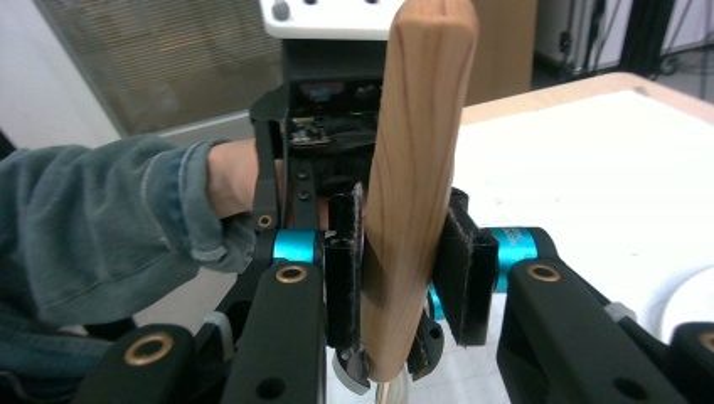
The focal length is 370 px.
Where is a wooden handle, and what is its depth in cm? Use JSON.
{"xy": [435, 26], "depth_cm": 6.4}
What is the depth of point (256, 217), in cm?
14.2
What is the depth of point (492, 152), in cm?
44.8
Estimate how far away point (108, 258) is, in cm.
29.4
